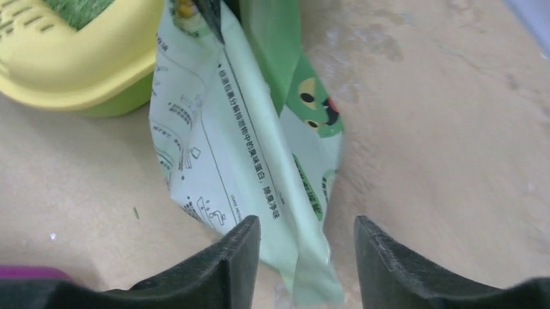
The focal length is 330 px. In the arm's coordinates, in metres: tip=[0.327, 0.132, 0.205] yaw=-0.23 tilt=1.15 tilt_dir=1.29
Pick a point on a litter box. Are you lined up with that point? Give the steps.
Litter box: pixel (64, 68)
Going straight down, the gripper lands at: (298, 231)
Error right in the picture ~ -0.175 m
Error up in the picture ~ 0.125 m
Picture right, in the arm's axes = (cos(yaw), sin(yaw)) = (cos(-0.23), sin(-0.23)) = (0.974, -0.228)
Picture up, in the arm's axes = (-sin(yaw), cos(yaw)) = (0.228, 0.974)
Move = error right * picture right + error up * picture up = -0.175 * (0.974, -0.228) + 0.125 * (0.228, 0.974) = (-0.142, 0.162) m
Goal = tip + move = (0.327, 0.132) + (-0.142, 0.162) = (0.185, 0.294) m
Length of the move = sqrt((-0.142)**2 + 0.162**2) = 0.215 m
Lined up (within 0.02 m)? 0.215 >= 0.02, so no
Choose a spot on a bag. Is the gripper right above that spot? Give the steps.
Bag: pixel (249, 161)
Going straight down, the gripper lands at: (298, 231)
Error right in the picture ~ -0.031 m
Error up in the picture ~ 0.045 m
Picture right, in the arm's axes = (cos(yaw), sin(yaw)) = (cos(-0.23), sin(-0.23)) = (0.974, -0.228)
Picture up, in the arm's axes = (-sin(yaw), cos(yaw)) = (0.228, 0.974)
Move = error right * picture right + error up * picture up = -0.031 * (0.974, -0.228) + 0.045 * (0.228, 0.974) = (-0.020, 0.051) m
Goal = tip + move = (0.327, 0.132) + (-0.020, 0.051) = (0.307, 0.183) m
Length of the move = sqrt((-0.020)**2 + 0.051**2) = 0.055 m
Lined up (within 0.02 m)? 0.055 >= 0.02, so no
